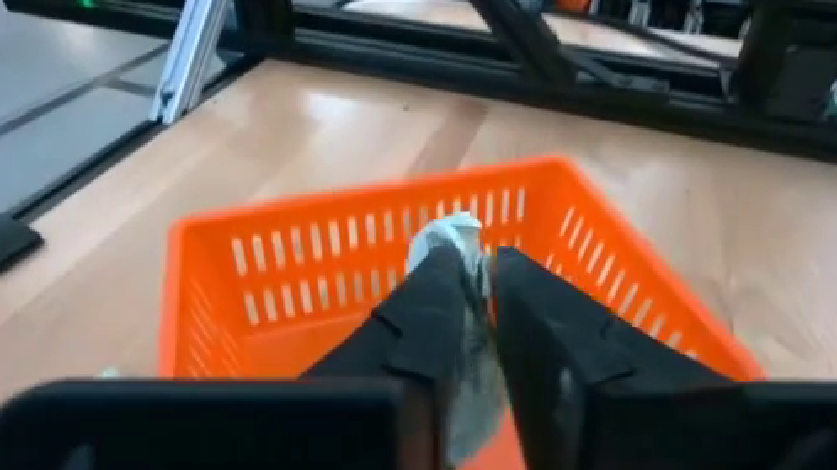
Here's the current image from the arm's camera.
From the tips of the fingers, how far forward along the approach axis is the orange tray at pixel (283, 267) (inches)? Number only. 3.2
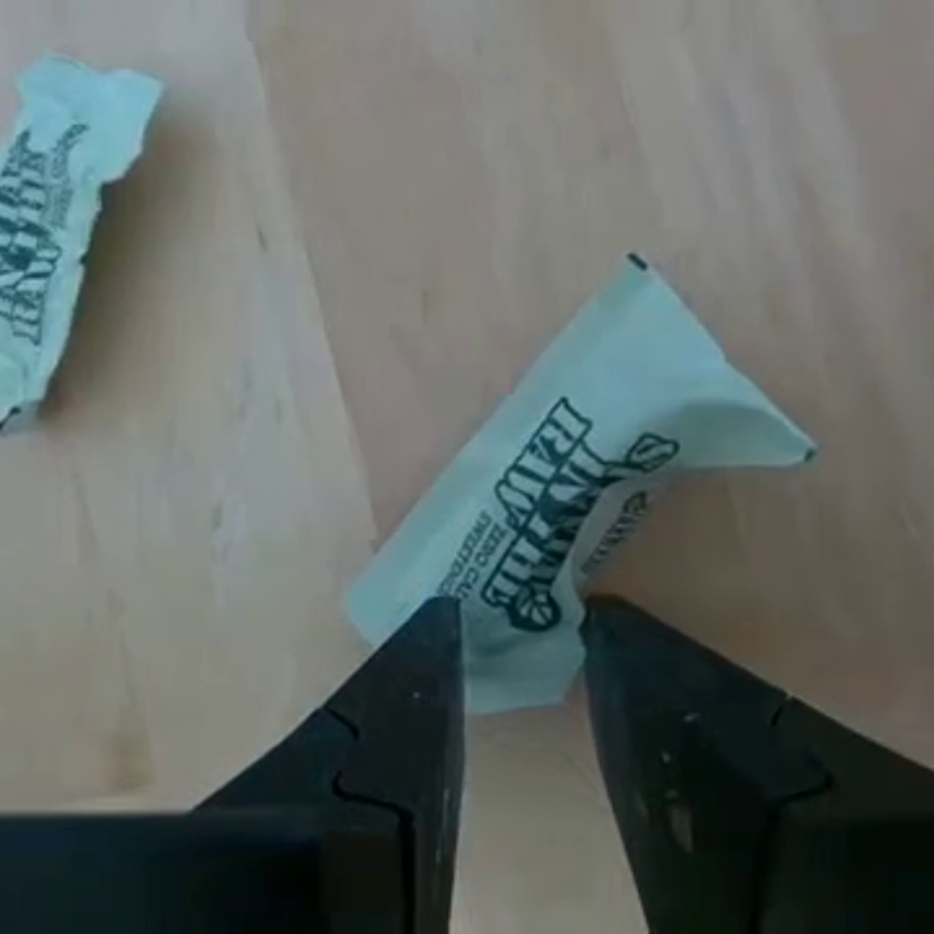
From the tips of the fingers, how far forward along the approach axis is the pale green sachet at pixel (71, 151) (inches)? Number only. 1.3
